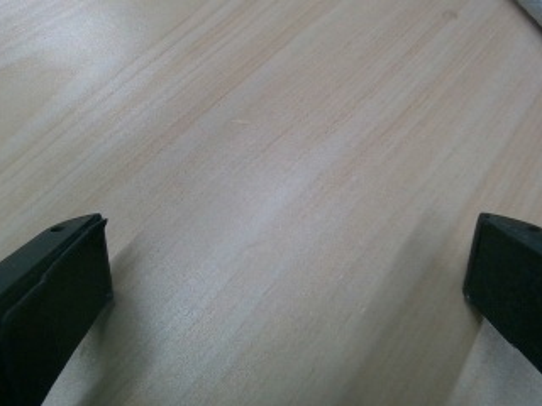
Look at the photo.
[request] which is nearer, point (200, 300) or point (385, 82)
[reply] Point (200, 300)
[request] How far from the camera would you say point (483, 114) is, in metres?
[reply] 0.131 m
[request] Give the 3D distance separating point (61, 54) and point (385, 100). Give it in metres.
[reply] 0.121 m
